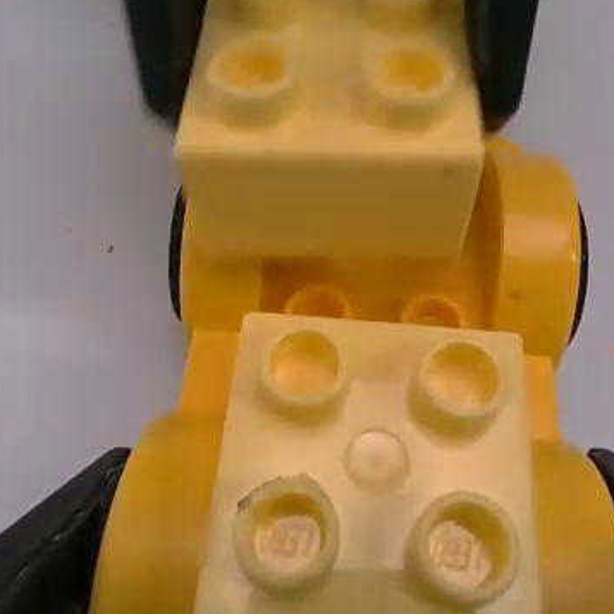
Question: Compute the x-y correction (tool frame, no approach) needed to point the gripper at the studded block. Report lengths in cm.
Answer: right: 0.2 centimetres, then up: 2.4 centimetres

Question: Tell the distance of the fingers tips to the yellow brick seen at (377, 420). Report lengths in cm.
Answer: 3.1 centimetres

